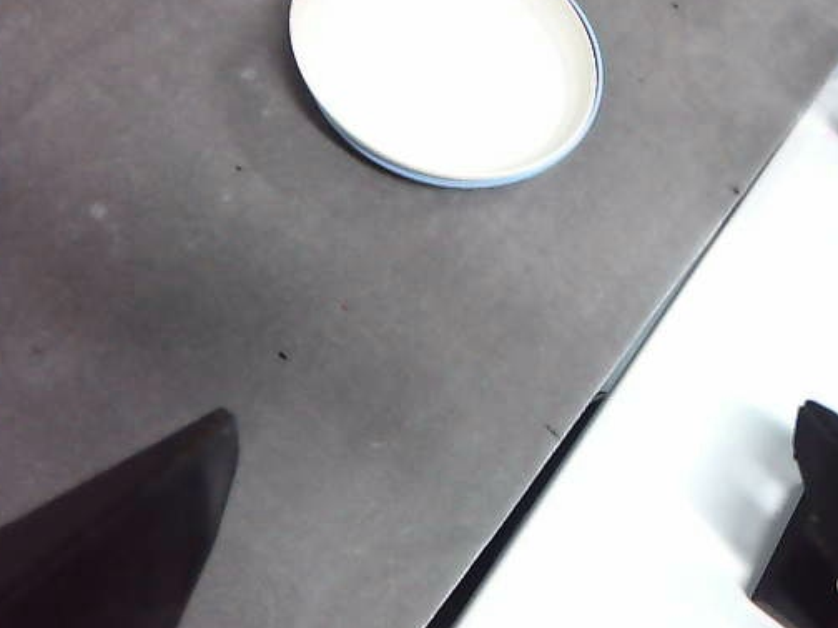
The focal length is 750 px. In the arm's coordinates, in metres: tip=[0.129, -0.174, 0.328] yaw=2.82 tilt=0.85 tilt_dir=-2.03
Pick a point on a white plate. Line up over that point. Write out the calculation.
White plate: pixel (446, 52)
Where the gripper would land: (430, 571)
Gap right in the picture: about -0.007 m (measured parallel to the ground, though from here the point appears right of the landing spot)
Gap up in the picture: about 0.328 m
Picture right, in the arm's axes = (cos(yaw), sin(yaw)) = (cos(2.82), sin(2.82)) = (-0.949, 0.316)
Picture up, in the arm's axes = (-sin(yaw), cos(yaw)) = (-0.316, -0.949)
Move = gap right * picture right + gap up * picture up = -0.007 * (-0.949, 0.316) + 0.328 * (-0.316, -0.949) = (-0.097, -0.313) m
Target = tip + move = (0.129, -0.174) + (-0.097, -0.313) = (0.032, -0.487) m
Distance to move = sqrt((-0.097)^2 + (-0.313)^2) = 0.328 m
Already lined up (within 0.02 m)? 0.328 >= 0.02, so no
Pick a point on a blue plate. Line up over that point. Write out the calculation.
Blue plate: pixel (458, 181)
Where the gripper would land: (430, 571)
Gap right in the picture: about 0.005 m
Gap up in the picture: about 0.223 m
Picture right, in the arm's axes = (cos(yaw), sin(yaw)) = (cos(2.82), sin(2.82)) = (-0.949, 0.316)
Picture up, in the arm's axes = (-sin(yaw), cos(yaw)) = (-0.316, -0.949)
Move = gap right * picture right + gap up * picture up = 0.005 * (-0.949, 0.316) + 0.223 * (-0.316, -0.949) = (-0.075, -0.210) m
Target = tip + move = (0.129, -0.174) + (-0.075, -0.210) = (0.054, -0.384) m
Distance to move = sqrt((-0.075)^2 + (-0.210)^2) = 0.223 m
Already lined up (within 0.02 m)? 0.223 >= 0.02, so no
